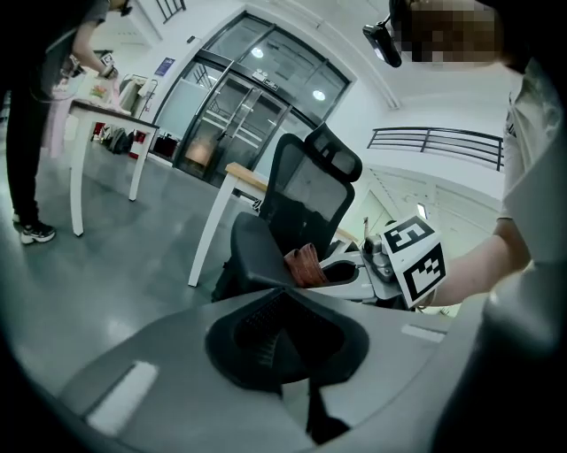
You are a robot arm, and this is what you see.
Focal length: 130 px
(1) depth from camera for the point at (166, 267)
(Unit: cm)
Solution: 67.7 cm
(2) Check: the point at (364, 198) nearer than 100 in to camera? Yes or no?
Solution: No
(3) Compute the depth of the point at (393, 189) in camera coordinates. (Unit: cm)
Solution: 333.0 cm
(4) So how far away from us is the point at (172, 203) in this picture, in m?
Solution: 1.293 m
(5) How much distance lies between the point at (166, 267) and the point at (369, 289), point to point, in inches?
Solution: 40.4 in
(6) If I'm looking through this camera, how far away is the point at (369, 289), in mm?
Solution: 130 mm
